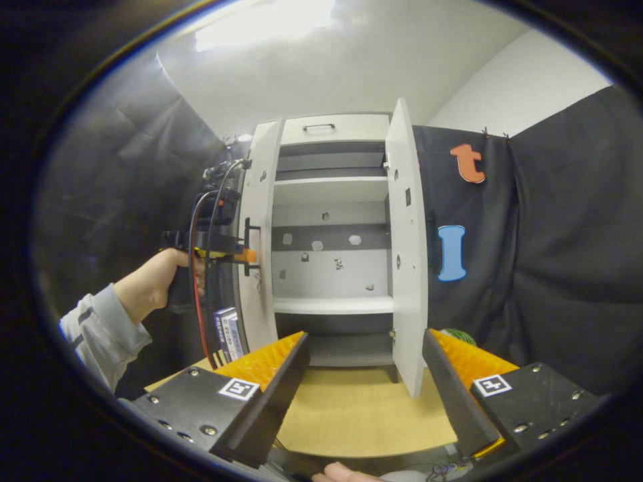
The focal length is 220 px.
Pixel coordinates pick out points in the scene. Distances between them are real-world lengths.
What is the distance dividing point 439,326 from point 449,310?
0.110 m

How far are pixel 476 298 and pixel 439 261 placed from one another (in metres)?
0.325

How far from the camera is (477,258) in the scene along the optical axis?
34.58 inches

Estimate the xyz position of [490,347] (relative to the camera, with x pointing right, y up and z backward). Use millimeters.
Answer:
(977, -747, -847)

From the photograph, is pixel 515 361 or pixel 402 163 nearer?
pixel 402 163

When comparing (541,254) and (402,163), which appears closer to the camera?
(402,163)

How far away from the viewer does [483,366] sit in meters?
0.071

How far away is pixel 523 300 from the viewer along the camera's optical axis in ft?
2.353

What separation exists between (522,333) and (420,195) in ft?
3.806

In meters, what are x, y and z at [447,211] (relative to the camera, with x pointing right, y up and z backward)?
(0.614, 0.171, -0.930)

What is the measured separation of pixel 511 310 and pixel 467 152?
106.2 cm

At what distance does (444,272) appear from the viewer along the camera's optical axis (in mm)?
926

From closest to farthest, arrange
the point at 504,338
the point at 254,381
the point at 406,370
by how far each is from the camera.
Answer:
the point at 254,381, the point at 406,370, the point at 504,338

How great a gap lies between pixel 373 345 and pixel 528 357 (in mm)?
940

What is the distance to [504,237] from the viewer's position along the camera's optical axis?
81.4 centimetres

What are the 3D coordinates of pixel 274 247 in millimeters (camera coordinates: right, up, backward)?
(-213, -32, -969)

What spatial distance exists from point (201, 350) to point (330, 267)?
0.860m

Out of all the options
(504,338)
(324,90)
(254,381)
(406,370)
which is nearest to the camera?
(254,381)

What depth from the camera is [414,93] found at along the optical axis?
1717 millimetres

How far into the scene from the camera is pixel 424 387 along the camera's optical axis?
496 mm

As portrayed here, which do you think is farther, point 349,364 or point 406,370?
point 349,364

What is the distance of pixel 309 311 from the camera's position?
62.1cm

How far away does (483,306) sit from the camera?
867 mm
